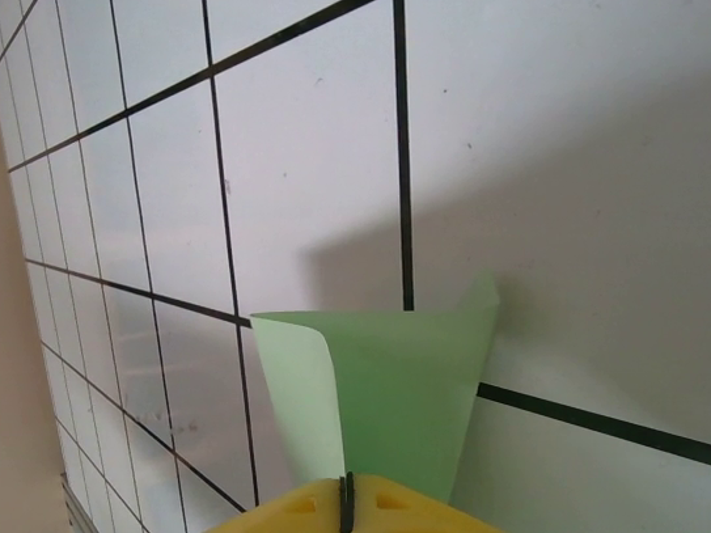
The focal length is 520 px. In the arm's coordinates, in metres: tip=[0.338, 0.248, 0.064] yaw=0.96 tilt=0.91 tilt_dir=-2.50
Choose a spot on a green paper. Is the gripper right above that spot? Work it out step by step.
Green paper: pixel (372, 389)
Where the gripper would land: (511, 426)
Offset right in the picture ≈ -0.005 m
Offset up in the picture ≈ 0.019 m
Picture right, in the arm's axes = (cos(yaw), sin(yaw)) = (cos(0.96), sin(0.96)) = (0.574, 0.819)
Picture up, in the arm's axes = (-sin(yaw), cos(yaw)) = (-0.819, 0.574)
Move = offset right · picture right + offset up · picture up = -0.005 · (0.574, 0.819) + 0.019 · (-0.819, 0.574) = (-0.018, 0.007) m
Goal = tip + move = (0.338, 0.248) + (-0.018, 0.007) = (0.320, 0.255) m
Distance to move = √((-0.018)² + 0.007²) = 0.019 m
Lined up (within 0.02 m)? 0.019 < 0.02, so yes
